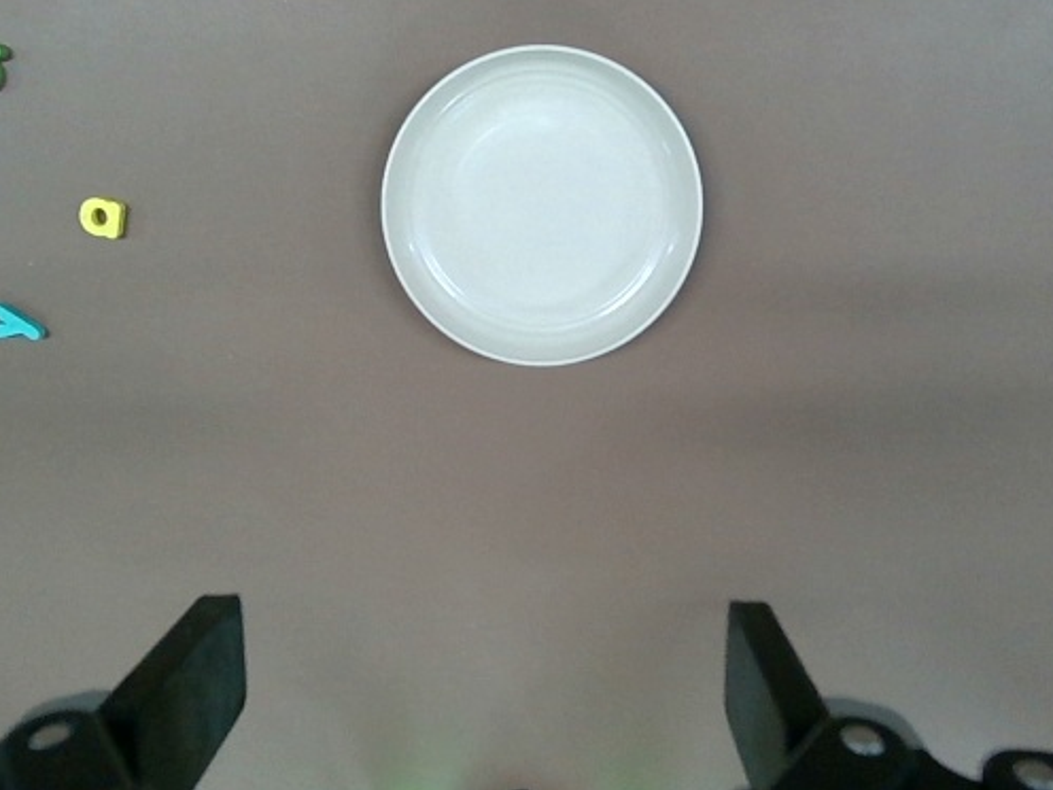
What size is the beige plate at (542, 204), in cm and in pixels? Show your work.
True size ≈ 20.0 cm
Edges: (381, 205), (703, 205)
Apparent size = 703 − 381 = 322 px
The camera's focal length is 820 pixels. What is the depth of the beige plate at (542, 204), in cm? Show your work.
Depth = focal length × true size / apparent size = 820 × 20.0 / 322 = 50.9 cm
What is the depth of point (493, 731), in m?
0.641
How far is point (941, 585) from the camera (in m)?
0.606
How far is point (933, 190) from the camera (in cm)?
52.9
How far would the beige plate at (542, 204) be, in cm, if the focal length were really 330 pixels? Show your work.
Depth = focal length × true size / apparent size = 330 × 20.0 / 322 = 20.5 cm
